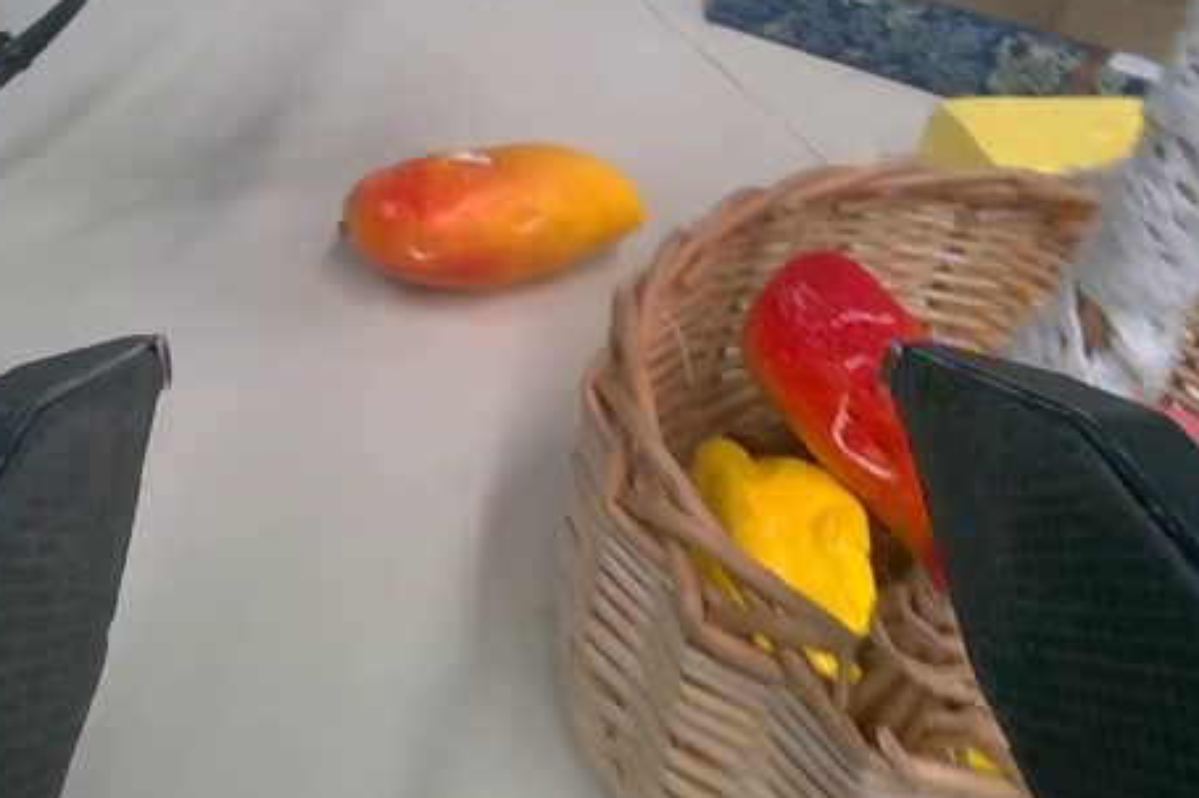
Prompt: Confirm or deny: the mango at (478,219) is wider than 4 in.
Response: No.

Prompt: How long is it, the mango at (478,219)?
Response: 4 in.

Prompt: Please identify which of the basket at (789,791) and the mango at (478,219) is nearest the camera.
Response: The basket.

